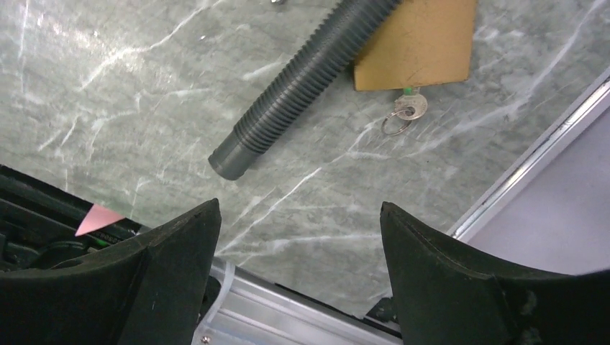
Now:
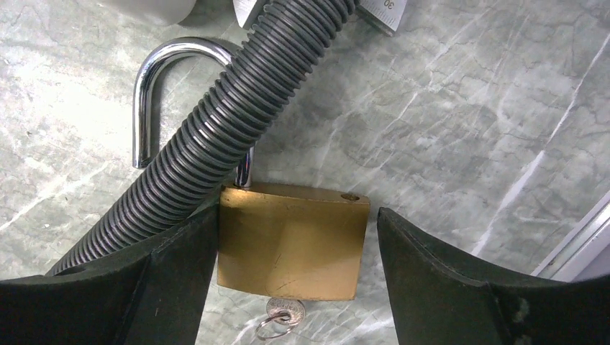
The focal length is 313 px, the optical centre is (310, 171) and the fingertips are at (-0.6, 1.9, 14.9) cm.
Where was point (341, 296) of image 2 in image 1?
[458, 77]
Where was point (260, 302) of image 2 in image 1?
[379, 106]
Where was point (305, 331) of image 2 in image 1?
[412, 132]
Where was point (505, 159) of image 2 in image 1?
out of view
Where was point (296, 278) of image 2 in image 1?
[423, 66]
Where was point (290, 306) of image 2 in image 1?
[414, 102]
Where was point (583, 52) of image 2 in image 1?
out of view
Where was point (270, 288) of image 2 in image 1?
[402, 80]
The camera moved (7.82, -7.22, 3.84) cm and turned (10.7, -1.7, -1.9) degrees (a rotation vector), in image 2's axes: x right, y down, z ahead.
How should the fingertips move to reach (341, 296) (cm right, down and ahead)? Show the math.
Match in image 1: (458, 77)
Lens distortion: small
Corrected for the turn = (458, 77) rotated by (-10.7, 1.7, 1.9) degrees = (466, 142)
Parallax in y = 142 - 296 = -154 px
Pixels from centre = 142 - 171 = -29 px
Depth = (focal length × move down - pixels from centre × move ahead) / parallax = (313 × (-7.22) - (-29) × 3.84) / (-154) = (-2259.86 - (-111.36)) / (-154) = -2148.5 / (-154) = 14.0 cm
Right of the camera = (x - centre x) × depth / focal length = (341 - 310) × 14.0 / 313 = 1.4 cm
Down from the camera = (y - centre y) × depth / focal length = (296 - 171) × 14.0 / 313 = 5.6 cm
From the fingertips = (right, down, depth) - fingertips = (1.4, 5.6, 14.0) - (-0.6, 1.9, 14.9) = (2.0, 3.7, -0.9) cm
Would closing now pinch that exact spot? maybe
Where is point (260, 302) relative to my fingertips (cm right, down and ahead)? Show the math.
Match in image 1: (379, 106)
Lens distortion: small
Corrected for the turn = (379, 106) rotated by (-10.7, 1.7, 1.9) degrees = (388, 168)
Parallax in y = 168 - 302 = -134 px
Pixels from centre = 168 - 171 = -3 px
Depth = (focal length × move down - pixels from centre × move ahead) / parallax = (313 × (-7.22) - (-3) × 3.84) / (-134) = (-2259.86 - (-11.52)) / (-134) = -2248.34 / (-134) = 16.8 cm
Right of the camera = (x - centre x) × depth / focal length = (260 - 310) × 16.8 / 313 = -2.7 cm
Down from the camera = (y - centre y) × depth / focal length = (302 - 171) × 16.8 / 313 = 7.0 cm
From the fingertips = (right, down, depth) - fingertips = (-2.7, 7.0, 16.8) - (-0.6, 1.9, 14.9) = (-2.1, 5.1, 1.9) cm
Would closing now pinch that exact spot? no
